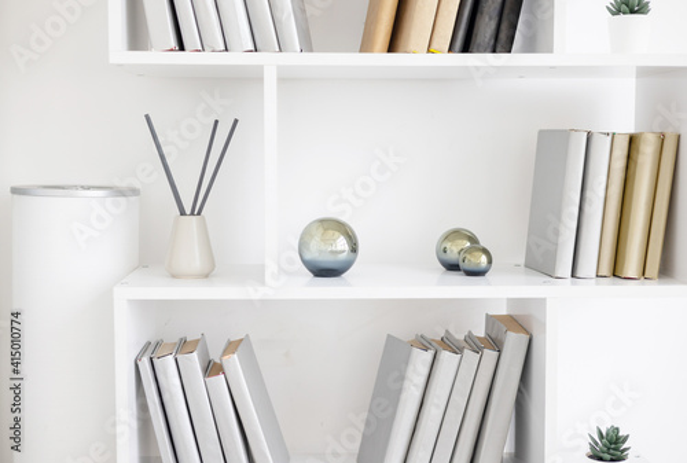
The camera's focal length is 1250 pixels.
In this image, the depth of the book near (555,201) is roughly 185 centimetres.
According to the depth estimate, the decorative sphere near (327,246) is 184 centimetres from the camera.
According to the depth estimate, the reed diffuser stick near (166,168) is 184 centimetres from the camera.
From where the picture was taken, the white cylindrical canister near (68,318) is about 183 centimetres away.
